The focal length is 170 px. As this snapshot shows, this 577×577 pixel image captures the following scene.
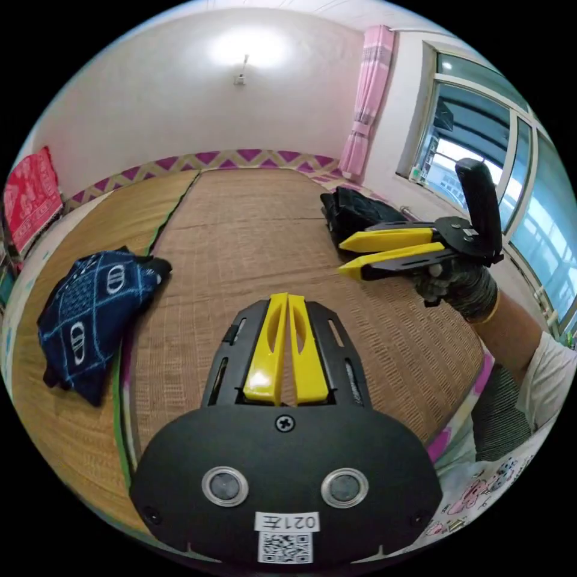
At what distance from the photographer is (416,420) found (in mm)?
211

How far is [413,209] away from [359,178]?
0.74 metres

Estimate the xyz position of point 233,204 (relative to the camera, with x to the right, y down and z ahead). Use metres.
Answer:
(-0.266, -0.406, 0.680)

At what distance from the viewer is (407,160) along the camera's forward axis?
0.99 m

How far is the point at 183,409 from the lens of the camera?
193 mm

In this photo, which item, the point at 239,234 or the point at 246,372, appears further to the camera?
the point at 239,234

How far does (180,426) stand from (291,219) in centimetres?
68.3

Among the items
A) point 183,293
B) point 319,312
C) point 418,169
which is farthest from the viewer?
point 418,169

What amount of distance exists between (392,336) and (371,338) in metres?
0.06

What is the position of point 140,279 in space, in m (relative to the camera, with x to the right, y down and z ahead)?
(-0.318, -0.031, 0.268)

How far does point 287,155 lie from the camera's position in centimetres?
144.6

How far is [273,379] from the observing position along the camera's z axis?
67 mm

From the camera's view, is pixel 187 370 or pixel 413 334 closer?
pixel 187 370

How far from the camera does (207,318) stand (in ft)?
1.01

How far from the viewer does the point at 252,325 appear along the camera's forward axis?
0.302 ft

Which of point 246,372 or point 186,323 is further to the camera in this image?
point 186,323

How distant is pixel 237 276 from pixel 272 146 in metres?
1.75

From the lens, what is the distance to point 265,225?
57.5 cm

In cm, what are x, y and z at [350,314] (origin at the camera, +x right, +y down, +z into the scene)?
(12.7, 4.5, 35.5)

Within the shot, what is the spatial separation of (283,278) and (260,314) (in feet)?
1.01

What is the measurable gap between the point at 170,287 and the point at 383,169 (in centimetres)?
184.9

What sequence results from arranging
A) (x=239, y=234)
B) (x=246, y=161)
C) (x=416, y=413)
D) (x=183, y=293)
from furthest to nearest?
(x=246, y=161), (x=239, y=234), (x=183, y=293), (x=416, y=413)

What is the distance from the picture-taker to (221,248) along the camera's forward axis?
45.4cm
